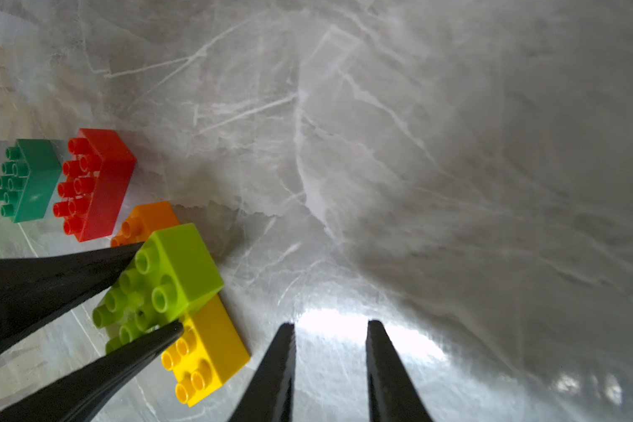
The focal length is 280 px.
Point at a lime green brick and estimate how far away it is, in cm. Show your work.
Position in the image: (169, 280)
Edge pixels: (136, 254), (168, 323)
Apparent size = √((168 − 136)² + (323 − 254)²) = 76 px
True size ≈ 3.0 cm
Depth = focal length × true size / apparent size = 280 × 3.0 / 76 = 11.1 cm
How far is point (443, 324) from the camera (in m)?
0.103
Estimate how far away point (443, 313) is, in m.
0.103
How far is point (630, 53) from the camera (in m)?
0.075
